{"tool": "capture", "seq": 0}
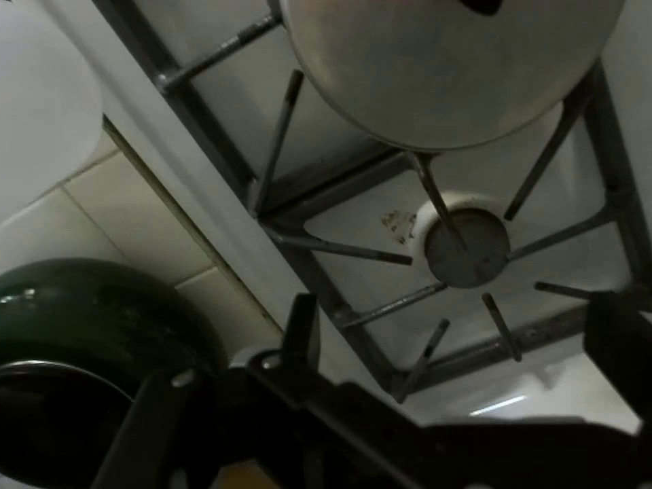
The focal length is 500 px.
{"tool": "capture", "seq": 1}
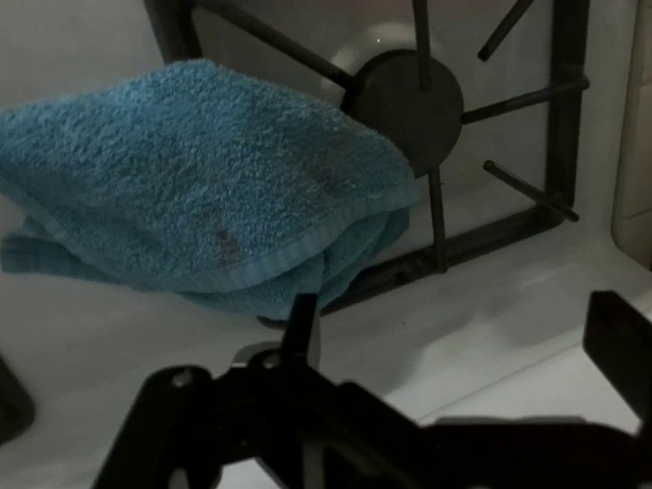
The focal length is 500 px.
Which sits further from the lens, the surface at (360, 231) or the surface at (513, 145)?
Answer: The surface at (513, 145)
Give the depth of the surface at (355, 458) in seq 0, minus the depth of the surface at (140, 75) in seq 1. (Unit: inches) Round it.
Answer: -7 in
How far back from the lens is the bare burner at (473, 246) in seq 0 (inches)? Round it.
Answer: 15 in
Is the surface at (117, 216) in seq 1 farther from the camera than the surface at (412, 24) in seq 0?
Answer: Yes
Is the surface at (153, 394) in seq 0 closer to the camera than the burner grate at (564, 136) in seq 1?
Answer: Yes
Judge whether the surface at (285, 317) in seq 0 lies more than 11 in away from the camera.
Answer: Yes
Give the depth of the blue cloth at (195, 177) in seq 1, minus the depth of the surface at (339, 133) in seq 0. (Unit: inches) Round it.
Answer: -5 in
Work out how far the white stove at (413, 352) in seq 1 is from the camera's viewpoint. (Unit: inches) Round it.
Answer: 15 in
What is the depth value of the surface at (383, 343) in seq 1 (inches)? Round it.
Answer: 15 in
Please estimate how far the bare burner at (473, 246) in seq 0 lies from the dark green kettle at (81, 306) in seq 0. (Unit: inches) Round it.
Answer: 12 in
